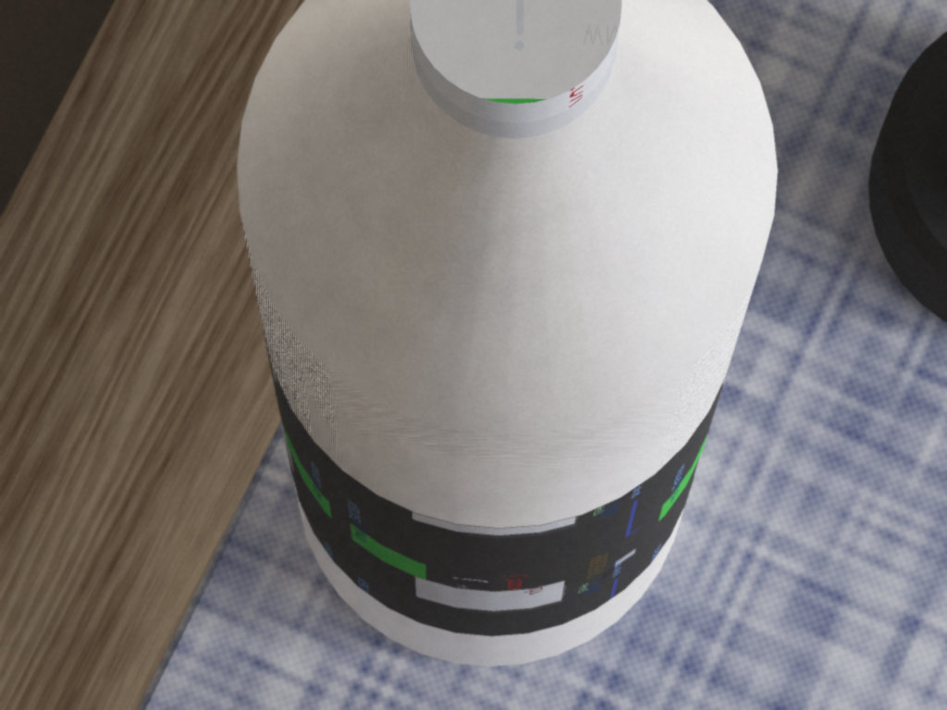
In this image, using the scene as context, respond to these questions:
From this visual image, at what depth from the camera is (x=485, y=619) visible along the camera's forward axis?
0.736 meters

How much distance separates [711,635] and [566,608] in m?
0.068

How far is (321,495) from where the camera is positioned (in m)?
0.694

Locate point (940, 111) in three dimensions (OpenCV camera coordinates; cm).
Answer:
(10.4, -5.4, 78.9)

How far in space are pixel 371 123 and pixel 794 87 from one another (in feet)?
1.001

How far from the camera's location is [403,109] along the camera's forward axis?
1.735ft

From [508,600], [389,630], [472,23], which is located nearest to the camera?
[472,23]

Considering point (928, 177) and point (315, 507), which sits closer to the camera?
point (315, 507)

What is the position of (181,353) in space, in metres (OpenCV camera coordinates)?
(-0.118, -0.001, 1.438)

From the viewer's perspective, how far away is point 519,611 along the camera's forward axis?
72.8cm

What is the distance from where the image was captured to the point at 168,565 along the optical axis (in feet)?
4.646

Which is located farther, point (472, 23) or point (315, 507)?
point (315, 507)

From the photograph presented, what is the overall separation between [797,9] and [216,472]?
0.633 meters

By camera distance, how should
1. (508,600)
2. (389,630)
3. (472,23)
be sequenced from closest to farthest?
(472,23) < (508,600) < (389,630)

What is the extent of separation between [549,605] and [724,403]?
0.099 metres

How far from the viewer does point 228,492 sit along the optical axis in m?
1.424

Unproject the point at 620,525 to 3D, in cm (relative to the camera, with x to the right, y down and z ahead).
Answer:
(2.8, 3.2, 67.3)

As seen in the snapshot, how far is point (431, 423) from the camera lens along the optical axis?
1.874 feet

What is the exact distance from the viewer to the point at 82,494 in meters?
1.423

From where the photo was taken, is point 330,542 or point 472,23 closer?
point 472,23

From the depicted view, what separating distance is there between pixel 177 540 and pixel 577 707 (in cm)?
64.3

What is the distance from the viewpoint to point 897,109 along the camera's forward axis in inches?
31.17

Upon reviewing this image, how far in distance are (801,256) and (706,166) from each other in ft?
0.872
